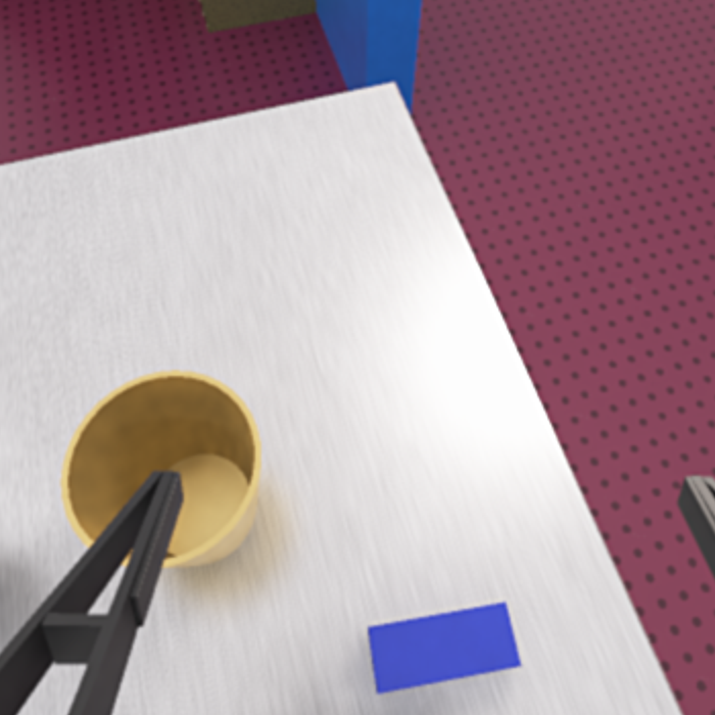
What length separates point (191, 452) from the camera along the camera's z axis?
1.323ft

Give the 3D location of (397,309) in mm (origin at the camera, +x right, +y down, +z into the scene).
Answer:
(26, -32, 450)

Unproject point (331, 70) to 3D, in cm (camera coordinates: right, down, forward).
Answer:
(-6.5, -71.5, 163.8)

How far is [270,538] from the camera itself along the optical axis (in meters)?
0.393

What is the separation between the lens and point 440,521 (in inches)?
15.60

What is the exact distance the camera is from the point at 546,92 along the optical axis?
1608 millimetres

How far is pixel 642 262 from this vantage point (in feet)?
4.628

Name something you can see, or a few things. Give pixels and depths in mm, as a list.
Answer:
- block (442,646): 353 mm
- cup (172,438): 384 mm

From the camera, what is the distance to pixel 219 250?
469mm

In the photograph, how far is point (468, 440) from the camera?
16.34 inches

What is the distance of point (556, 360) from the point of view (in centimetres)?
132.1
